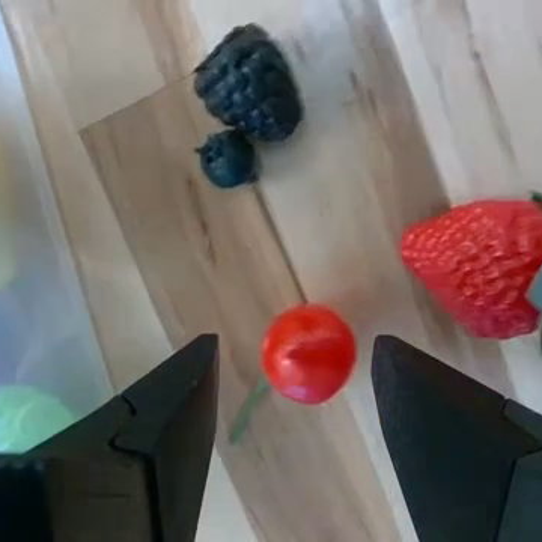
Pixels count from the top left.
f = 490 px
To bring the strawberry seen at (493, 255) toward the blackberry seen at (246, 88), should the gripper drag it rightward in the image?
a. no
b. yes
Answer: a. no
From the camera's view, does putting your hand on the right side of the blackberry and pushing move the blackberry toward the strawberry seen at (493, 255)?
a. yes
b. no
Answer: b. no
